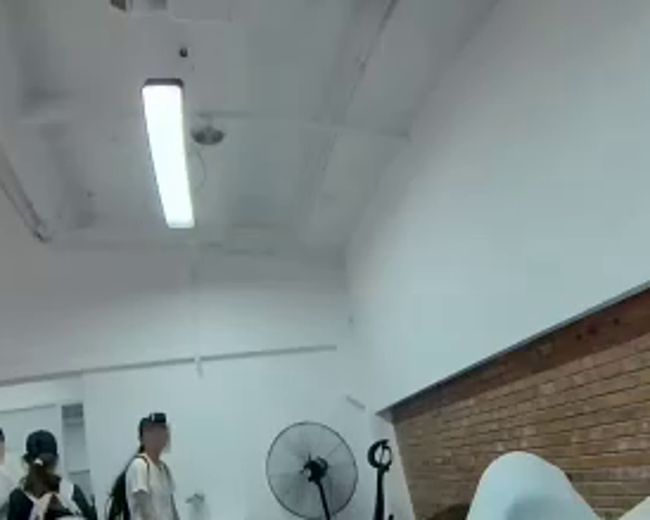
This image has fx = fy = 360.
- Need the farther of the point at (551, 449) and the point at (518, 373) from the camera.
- The point at (518, 373)
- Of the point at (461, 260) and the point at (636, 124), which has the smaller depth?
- The point at (636, 124)
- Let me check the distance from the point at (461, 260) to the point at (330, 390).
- Around 1.96 m
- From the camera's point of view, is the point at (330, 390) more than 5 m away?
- No
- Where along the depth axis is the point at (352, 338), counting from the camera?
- Around 3.47 m
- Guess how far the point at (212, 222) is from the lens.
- Around 3.36 m
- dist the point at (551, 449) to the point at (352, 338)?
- Around 2.39 m
